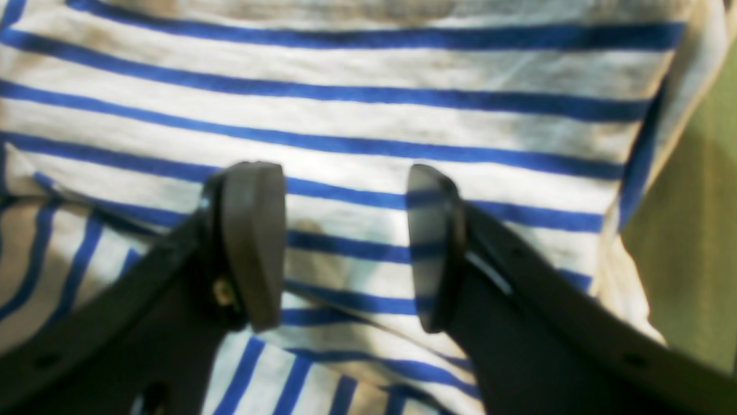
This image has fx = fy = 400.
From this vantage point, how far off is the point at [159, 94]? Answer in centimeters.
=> ~14.7 cm
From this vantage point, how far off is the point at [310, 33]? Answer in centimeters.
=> ~13.7 cm
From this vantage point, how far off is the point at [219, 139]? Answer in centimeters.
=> ~14.5 cm
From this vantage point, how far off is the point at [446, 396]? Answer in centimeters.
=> ~12.9 cm
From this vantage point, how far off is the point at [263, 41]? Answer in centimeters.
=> ~14.1 cm
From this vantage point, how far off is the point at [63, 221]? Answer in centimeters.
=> ~14.6 cm
